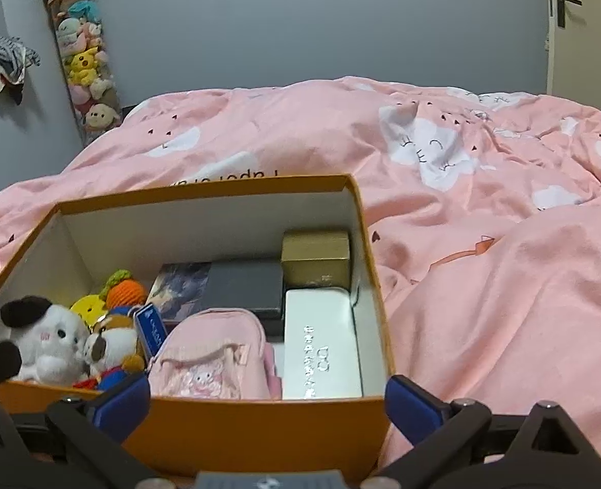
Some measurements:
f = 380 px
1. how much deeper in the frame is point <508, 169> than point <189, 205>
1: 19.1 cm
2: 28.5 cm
1
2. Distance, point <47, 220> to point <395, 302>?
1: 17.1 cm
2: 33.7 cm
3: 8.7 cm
2
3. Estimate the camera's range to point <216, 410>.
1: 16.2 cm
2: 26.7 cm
1
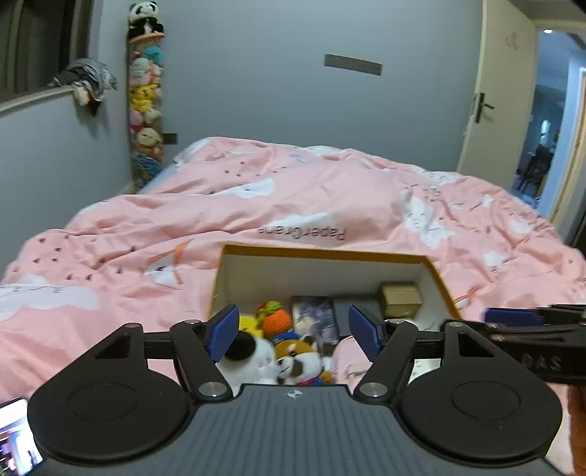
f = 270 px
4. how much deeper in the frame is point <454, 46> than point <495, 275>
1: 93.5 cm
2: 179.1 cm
1
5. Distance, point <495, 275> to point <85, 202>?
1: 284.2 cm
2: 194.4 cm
2
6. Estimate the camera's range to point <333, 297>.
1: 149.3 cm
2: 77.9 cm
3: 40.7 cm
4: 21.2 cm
3
